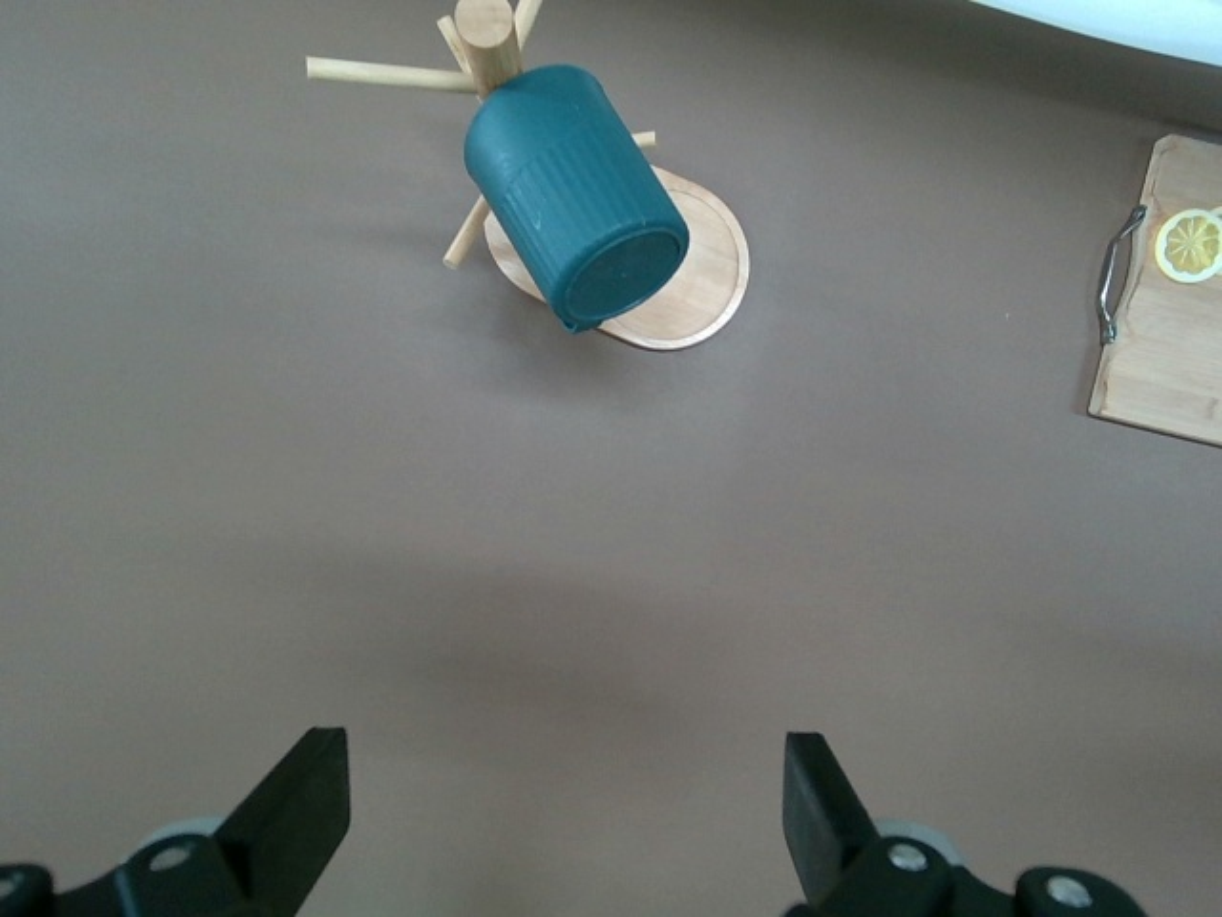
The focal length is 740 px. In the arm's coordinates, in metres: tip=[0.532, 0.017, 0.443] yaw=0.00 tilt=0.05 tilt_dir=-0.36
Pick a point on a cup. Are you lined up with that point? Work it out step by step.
Cup: at (573, 201)
Going straight down, the gripper lands at: (578, 484)
Error right in the picture ≈ 0.003 m
Error up in the picture ≈ 0.162 m
Picture right, in the arm's axes = (cos(yaw), sin(yaw)) = (cos(0.00), sin(0.00)) = (1.000, 0.000)
Picture up, in the arm's axes = (-sin(yaw), cos(yaw)) = (0.000, 1.000)
Move = error right * picture right + error up * picture up = 0.003 * (1.000, 0.000) + 0.162 * (0.000, 1.000) = (0.003, 0.162) m
Target = tip + move = (0.532, 0.017) + (0.003, 0.162) = (0.535, 0.179) m
Distance to move = sqrt(0.003^2 + 0.162^2) = 0.162 m
Lined up (within 0.02 m)? 0.162 >= 0.02, so no
